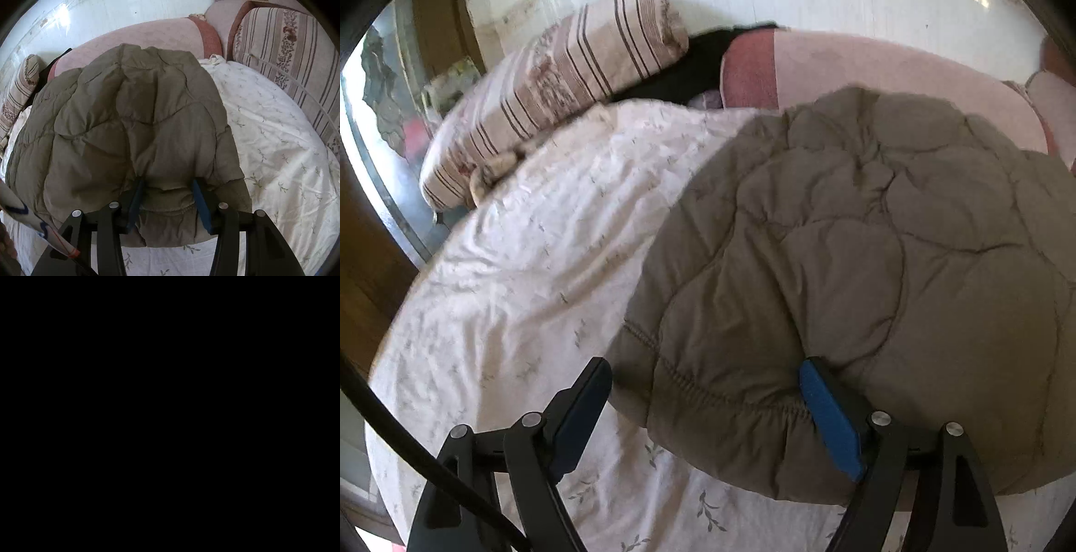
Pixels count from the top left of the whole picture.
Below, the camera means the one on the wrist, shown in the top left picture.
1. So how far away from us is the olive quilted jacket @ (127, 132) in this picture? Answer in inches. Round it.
5 in
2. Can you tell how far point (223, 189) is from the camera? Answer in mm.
101 mm
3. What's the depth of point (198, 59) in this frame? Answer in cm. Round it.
41 cm
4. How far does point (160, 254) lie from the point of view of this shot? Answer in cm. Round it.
11 cm
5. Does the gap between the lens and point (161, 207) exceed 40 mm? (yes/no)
yes
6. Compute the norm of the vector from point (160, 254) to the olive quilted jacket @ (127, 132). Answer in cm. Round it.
14 cm
